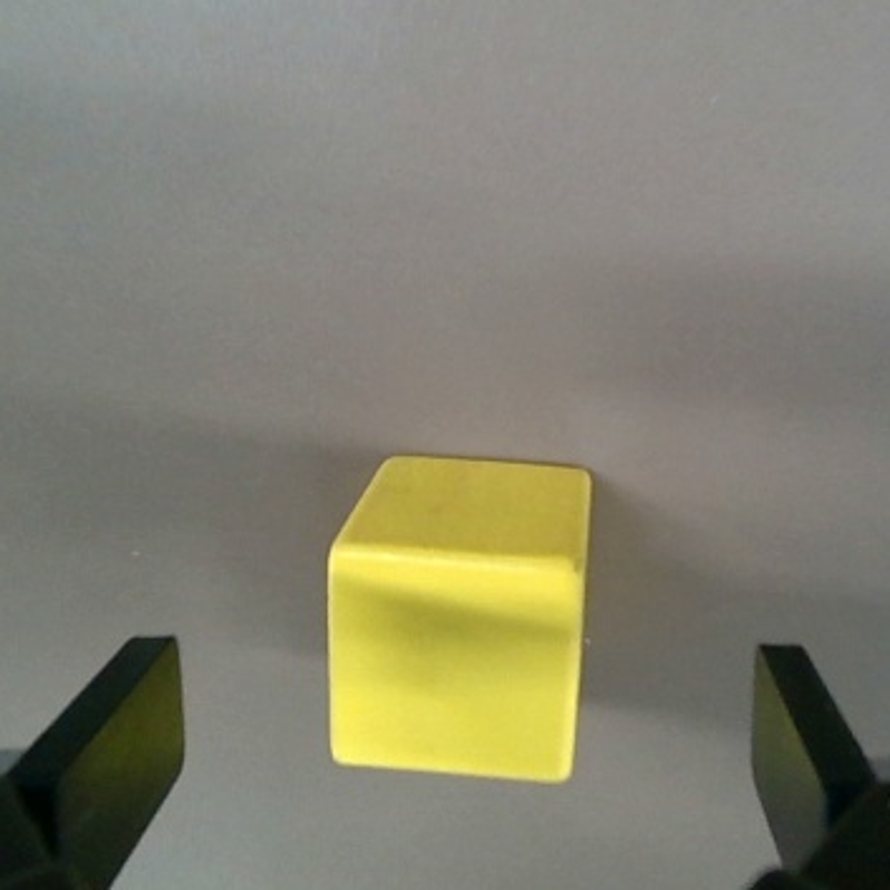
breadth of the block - 50mm
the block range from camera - 189mm
